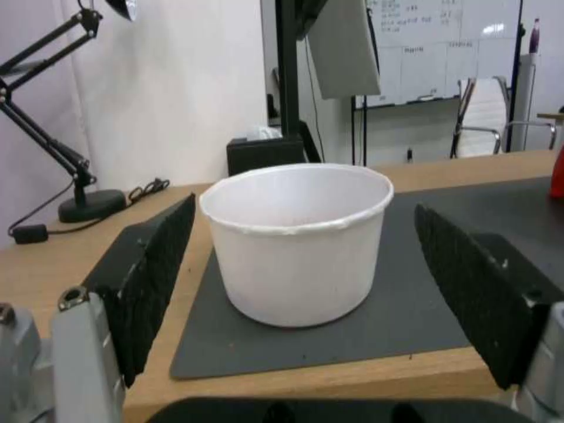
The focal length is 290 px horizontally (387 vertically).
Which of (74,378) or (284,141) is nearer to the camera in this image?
(74,378)

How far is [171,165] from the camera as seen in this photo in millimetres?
876

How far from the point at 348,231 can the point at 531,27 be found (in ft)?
12.908

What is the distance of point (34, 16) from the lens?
2.478 ft

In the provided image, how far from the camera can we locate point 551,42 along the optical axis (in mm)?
2949

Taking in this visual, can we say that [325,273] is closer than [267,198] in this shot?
Yes

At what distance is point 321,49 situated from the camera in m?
1.964

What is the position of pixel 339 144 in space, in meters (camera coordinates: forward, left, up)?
(3.198, -0.652, 0.565)

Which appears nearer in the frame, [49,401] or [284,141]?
[49,401]

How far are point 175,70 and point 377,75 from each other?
4.531ft

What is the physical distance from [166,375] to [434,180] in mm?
680

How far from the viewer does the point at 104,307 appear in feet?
0.245

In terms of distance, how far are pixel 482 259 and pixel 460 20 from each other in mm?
3567

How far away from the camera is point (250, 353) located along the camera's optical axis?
0.284m

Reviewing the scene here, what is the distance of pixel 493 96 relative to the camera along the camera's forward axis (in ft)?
8.227

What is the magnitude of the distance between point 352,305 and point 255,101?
643mm

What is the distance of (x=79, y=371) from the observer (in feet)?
0.197

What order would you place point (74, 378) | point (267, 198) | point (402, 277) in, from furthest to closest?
point (267, 198) > point (402, 277) > point (74, 378)

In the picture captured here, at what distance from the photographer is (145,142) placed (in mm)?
859

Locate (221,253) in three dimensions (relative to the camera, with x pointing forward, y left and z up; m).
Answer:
(0.308, 0.064, -0.033)

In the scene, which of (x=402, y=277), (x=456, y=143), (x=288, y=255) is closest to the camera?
(x=288, y=255)

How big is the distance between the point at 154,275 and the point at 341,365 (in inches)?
8.52

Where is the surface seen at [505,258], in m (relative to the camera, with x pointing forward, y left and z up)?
(0.084, -0.067, -0.010)
